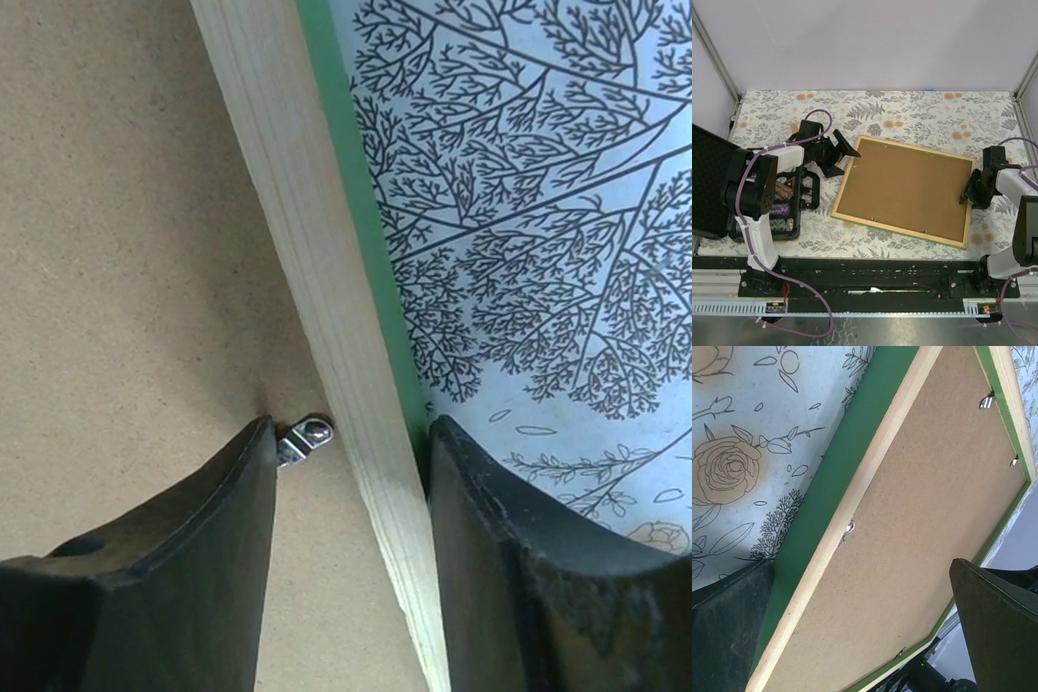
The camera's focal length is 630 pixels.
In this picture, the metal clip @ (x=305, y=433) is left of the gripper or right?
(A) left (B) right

(A) left

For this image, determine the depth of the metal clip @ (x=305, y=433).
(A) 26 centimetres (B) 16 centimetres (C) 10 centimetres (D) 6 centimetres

(B) 16 centimetres

